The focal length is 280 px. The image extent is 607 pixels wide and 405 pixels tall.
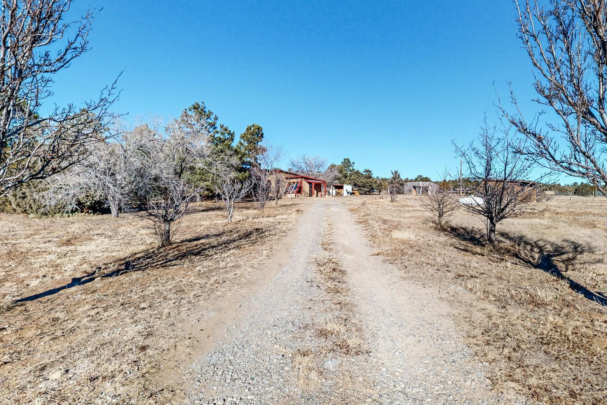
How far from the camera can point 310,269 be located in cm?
812

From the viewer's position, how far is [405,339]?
167 inches

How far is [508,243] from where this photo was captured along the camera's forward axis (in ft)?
38.2

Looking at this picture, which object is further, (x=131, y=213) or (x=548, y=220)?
(x=548, y=220)

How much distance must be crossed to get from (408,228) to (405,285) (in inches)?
355

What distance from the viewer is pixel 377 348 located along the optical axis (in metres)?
4.06

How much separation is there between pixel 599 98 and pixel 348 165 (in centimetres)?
6296

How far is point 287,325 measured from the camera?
4880 millimetres

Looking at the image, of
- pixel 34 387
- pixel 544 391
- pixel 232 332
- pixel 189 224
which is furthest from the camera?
pixel 189 224

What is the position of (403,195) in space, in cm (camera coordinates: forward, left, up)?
(5827, -2206, 147)

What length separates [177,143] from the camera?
24.1m

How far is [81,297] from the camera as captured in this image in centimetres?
646

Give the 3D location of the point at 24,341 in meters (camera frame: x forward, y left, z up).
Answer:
(4.60, 4.15, -2.11)

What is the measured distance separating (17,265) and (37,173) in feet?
18.5

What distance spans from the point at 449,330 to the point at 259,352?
309cm

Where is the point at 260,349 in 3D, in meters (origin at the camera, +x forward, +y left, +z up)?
(4.17, 0.60, -2.19)

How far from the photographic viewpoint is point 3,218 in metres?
21.0

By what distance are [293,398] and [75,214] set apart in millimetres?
26144

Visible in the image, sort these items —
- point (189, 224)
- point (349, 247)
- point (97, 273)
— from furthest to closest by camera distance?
point (189, 224), point (349, 247), point (97, 273)

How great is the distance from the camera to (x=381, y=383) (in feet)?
10.8

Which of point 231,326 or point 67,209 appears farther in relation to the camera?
point 67,209

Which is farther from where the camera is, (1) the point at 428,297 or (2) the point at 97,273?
(2) the point at 97,273

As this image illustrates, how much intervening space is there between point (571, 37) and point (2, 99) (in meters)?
10.2
